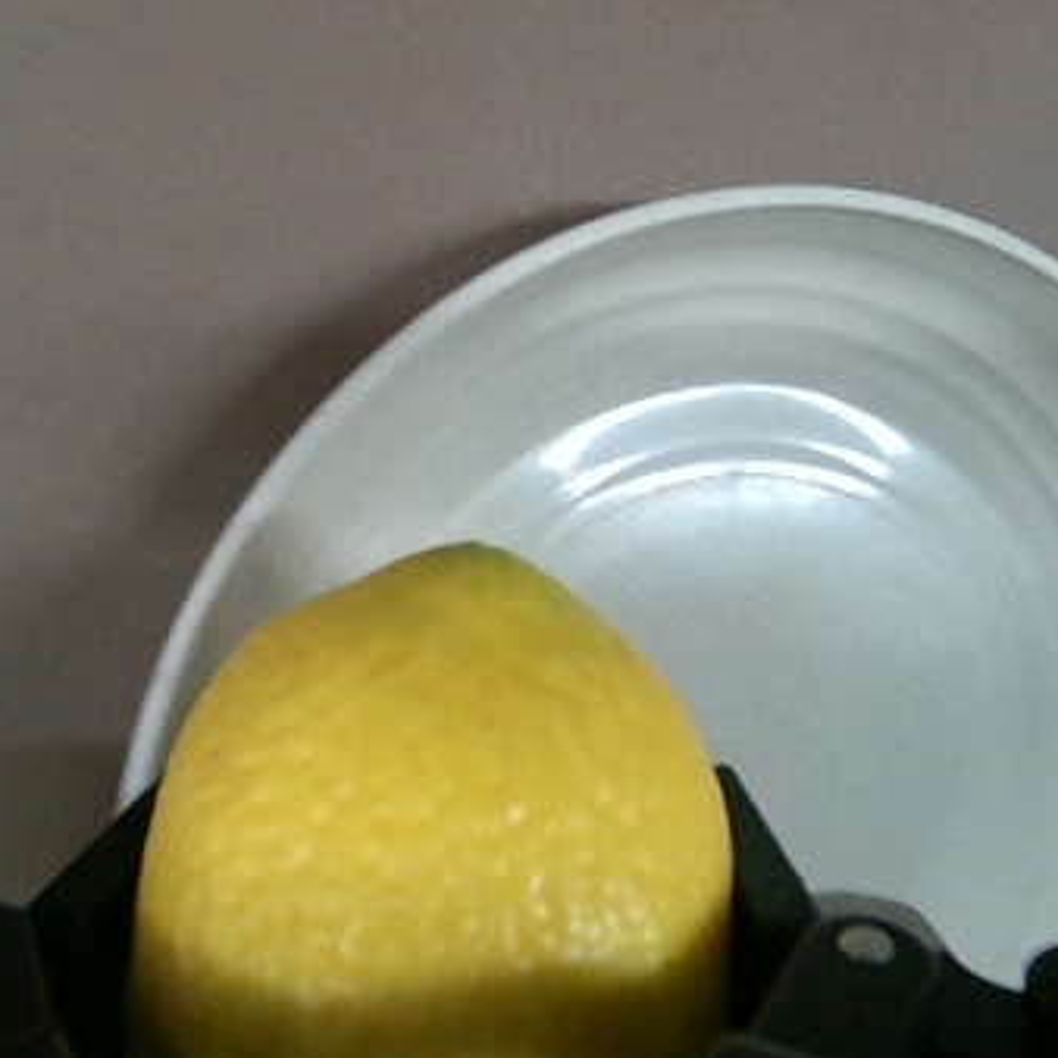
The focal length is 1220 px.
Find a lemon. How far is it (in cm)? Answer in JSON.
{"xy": [433, 890], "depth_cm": 10.2}
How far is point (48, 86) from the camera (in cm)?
16.6
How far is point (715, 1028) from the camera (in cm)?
11.1
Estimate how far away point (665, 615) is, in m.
0.187
